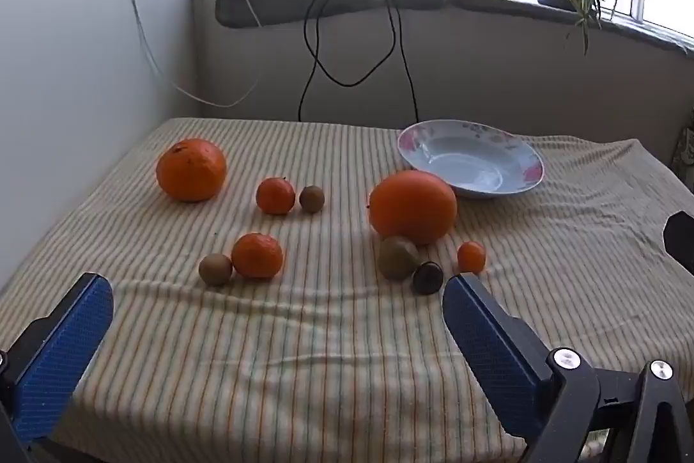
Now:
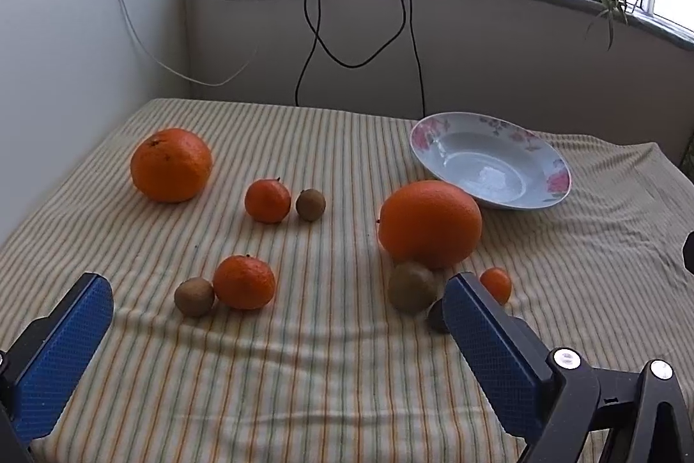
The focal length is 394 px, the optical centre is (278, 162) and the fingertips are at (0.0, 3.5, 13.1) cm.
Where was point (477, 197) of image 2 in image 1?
[455, 186]
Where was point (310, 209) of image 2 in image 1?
[312, 202]
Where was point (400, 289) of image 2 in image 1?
[388, 258]
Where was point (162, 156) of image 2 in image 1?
[184, 160]
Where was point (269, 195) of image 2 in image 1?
[276, 190]
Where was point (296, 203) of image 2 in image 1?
[299, 197]
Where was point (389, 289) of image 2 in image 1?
[379, 260]
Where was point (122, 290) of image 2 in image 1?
[152, 269]
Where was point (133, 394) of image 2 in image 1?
[163, 347]
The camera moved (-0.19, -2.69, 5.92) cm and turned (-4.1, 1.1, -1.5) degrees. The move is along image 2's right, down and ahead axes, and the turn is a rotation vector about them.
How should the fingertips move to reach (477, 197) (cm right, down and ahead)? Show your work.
In image 1: (455, 186)
Lens distortion: large, but it has little effect on this depth
With the camera's turn undone = (455, 186) rotated by (4.1, -1.1, 1.5) degrees = (445, 162)
Shift in y = 162 - 197 = -35 px
Pixels from centre = 162 - 162 = 0 px
Depth = (focal length * move down - pixels from centre * move ahead) / shift = (394 * (-2.69) - 0 * 5.92) / (-35) = (-1059.86 - 0) / (-35) = -1059.86 / (-35) = 30.3 cm
Right of the camera: about 16.8 cm
Down from the camera: about 3.0 cm
Offset = (right, down, depth) - fingertips = (16.8, 3.0, 30.3) - (0.0, 3.5, 13.1) = (16.8, -0.5, 17.2) cm
If I closed now, would that point be between the fingertips? no
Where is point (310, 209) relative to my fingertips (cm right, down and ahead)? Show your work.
In image 1: (312, 202)
Lens distortion: small
With the camera's turn undone = (312, 202) rotated by (4.1, -1.1, 1.5) degrees = (304, 174)
Shift in y = 174 - 209 = -35 px
Pixels from centre = 174 - 162 = 12 px
Depth = (focal length * move down - pixels from centre * move ahead) / shift = (394 * (-2.69) - 12 * 5.92) / (-35) = (-1059.86 - 71.04) / (-35) = -1130.9 / (-35) = 32.3 cm
Right of the camera = (x - centre x) * depth / focal length = (310 - 278) * 32.3 / 394 = 2.6 cm
Down from the camera = (y - centre y) * depth / focal length = (209 - 162) * 32.3 / 394 = 3.9 cm
Offset = (right, down, depth) - fingertips = (2.6, 3.9, 32.3) - (0.0, 3.5, 13.1) = (2.6, 0.4, 19.2) cm
If I closed now, would that point be between the fingertips? no
